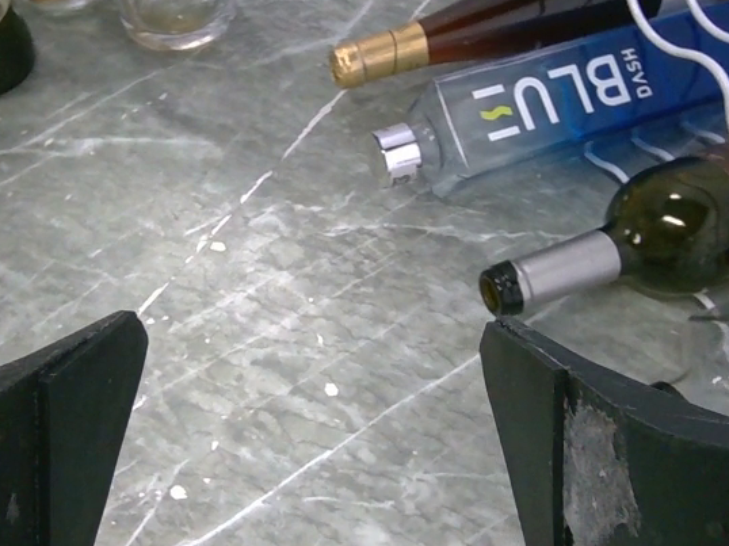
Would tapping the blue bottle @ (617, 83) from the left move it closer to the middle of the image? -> no
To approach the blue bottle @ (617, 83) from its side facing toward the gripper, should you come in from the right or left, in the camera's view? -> left
